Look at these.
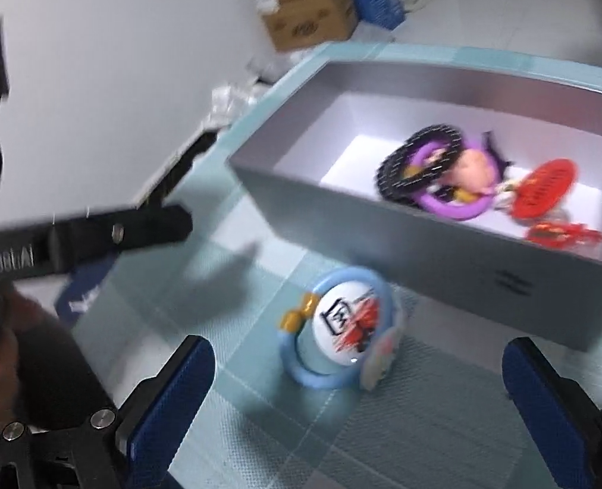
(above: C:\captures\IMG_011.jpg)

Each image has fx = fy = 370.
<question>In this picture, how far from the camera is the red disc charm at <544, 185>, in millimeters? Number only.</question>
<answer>142</answer>
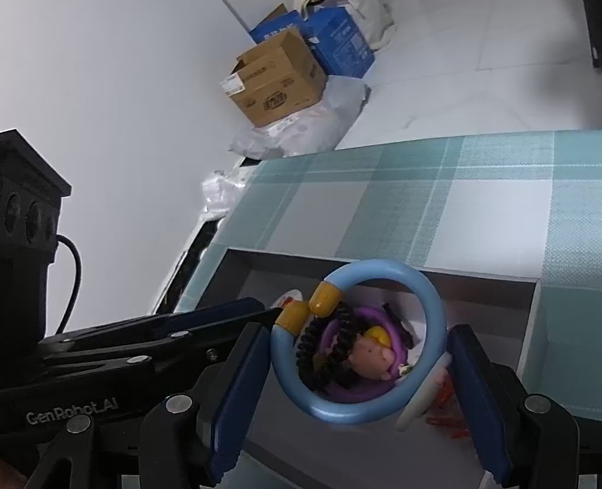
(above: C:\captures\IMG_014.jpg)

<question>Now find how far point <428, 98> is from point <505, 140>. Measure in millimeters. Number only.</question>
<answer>892</answer>
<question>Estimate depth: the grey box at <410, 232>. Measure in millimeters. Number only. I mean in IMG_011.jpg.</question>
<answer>122</answer>
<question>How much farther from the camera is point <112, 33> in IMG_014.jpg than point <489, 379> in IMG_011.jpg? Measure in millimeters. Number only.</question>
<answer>738</answer>
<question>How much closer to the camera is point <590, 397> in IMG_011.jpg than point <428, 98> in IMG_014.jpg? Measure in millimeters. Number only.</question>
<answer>900</answer>
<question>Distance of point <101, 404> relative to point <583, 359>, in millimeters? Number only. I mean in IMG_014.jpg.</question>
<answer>188</answer>
